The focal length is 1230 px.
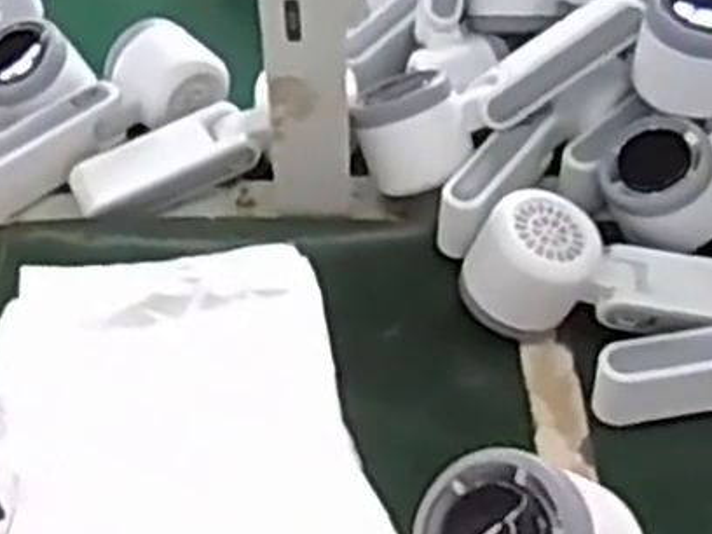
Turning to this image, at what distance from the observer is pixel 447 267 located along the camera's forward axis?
66.0 centimetres

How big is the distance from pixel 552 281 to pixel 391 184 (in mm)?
118

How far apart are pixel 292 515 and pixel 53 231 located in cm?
23.6

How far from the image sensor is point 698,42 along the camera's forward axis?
0.623 metres

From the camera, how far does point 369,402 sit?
596 mm

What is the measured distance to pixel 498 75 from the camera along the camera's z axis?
66.9cm

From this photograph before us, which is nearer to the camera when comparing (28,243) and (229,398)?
(229,398)

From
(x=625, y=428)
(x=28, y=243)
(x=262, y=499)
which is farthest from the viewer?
(x=28, y=243)

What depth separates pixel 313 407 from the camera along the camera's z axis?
21.78 inches

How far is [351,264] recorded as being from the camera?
0.652 meters

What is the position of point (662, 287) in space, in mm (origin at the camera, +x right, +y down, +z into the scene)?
(153, 10, 619)

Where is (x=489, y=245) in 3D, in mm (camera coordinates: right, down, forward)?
(65, -11, 600)

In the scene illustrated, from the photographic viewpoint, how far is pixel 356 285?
2.121 feet

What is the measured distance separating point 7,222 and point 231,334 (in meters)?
0.180

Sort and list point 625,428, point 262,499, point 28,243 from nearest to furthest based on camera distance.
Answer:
1. point 262,499
2. point 625,428
3. point 28,243

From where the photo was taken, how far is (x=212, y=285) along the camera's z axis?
585 millimetres

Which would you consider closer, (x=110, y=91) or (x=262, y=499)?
(x=262, y=499)

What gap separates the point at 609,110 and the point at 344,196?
0.506ft

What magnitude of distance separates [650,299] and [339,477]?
0.188 meters

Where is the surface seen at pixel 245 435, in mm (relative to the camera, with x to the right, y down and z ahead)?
(-49, 74, 545)

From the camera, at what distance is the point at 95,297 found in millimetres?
571

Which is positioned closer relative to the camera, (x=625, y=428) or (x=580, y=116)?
(x=625, y=428)

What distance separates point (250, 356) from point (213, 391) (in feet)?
0.082
